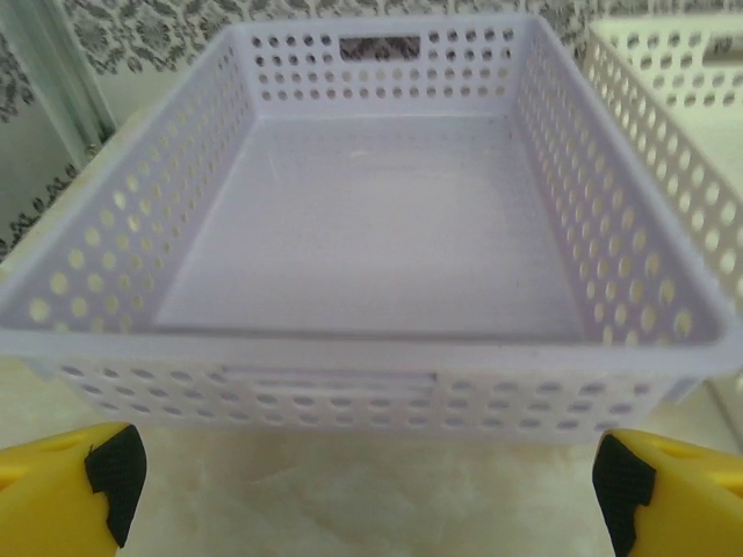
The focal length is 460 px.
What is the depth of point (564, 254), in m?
0.267
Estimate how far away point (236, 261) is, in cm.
29.0
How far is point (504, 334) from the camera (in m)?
0.239
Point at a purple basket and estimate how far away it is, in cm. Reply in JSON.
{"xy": [350, 349], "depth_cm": 14.1}
